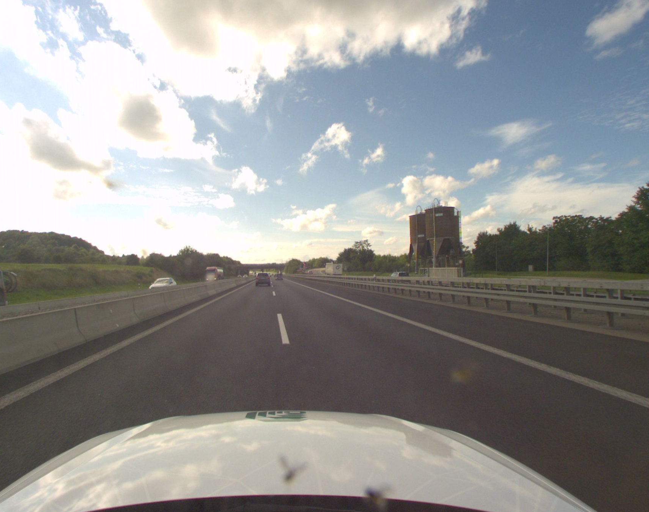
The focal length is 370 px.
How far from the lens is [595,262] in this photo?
62527 millimetres

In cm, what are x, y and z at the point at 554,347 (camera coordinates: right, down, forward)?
(434, 177, 784)

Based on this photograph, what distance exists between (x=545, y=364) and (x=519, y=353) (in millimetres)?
803

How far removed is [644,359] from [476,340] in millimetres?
2556

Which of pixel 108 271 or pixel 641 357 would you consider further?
pixel 108 271

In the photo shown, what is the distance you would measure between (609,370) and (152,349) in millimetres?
7720

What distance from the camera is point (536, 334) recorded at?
9360 millimetres

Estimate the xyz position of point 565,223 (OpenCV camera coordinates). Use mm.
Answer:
(40259, -5351, 70402)

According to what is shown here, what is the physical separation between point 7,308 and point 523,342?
489 inches

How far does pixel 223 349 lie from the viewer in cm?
719

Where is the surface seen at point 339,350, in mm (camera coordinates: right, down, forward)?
(235, 1830, 7245)

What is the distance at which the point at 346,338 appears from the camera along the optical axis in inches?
336

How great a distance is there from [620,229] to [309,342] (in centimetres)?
6421

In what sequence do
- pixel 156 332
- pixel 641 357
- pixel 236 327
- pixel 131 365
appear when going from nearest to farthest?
1. pixel 131 365
2. pixel 641 357
3. pixel 156 332
4. pixel 236 327

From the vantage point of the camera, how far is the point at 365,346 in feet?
25.2

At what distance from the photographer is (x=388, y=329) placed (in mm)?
9904

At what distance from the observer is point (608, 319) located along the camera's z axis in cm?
1233

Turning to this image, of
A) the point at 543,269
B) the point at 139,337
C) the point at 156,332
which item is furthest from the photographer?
the point at 543,269

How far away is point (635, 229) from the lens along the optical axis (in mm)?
52177

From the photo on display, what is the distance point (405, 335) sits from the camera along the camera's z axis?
8906 mm

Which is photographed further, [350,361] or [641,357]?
[641,357]

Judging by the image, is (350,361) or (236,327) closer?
(350,361)

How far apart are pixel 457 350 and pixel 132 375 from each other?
5.83m
